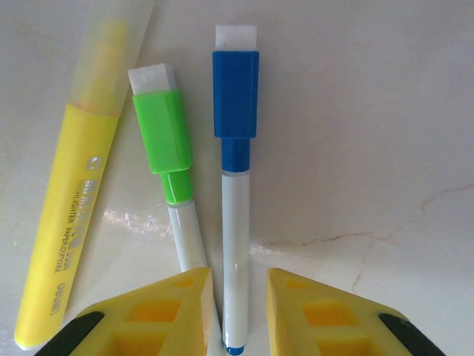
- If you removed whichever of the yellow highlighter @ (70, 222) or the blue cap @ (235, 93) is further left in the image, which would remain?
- the blue cap
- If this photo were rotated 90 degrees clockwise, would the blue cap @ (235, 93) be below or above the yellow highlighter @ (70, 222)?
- below
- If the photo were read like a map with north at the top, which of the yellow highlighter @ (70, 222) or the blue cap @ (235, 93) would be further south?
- the yellow highlighter
